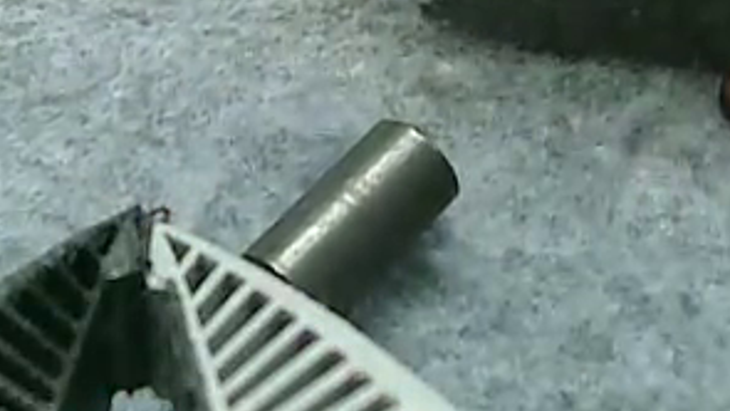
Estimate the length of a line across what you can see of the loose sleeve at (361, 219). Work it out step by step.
True size ≈ 1.7 cm
Opposite edges: (321, 179), (396, 254)
Size in pixels = √((396 − 321)² + (254 − 179)²) = 106 px
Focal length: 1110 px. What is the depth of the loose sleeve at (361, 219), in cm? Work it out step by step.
Depth = focal length × true size ÷ size in pixels = 1110 × 1.7 ÷ 106 = 17.8 cm
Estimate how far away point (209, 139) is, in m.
0.196
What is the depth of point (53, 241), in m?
0.185
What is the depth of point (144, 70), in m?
0.202
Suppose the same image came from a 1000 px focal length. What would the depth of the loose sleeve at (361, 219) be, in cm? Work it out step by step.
Depth = focal length × true size ÷ size in pixels = 1000 × 1.7 ÷ 106 = 16.0 cm
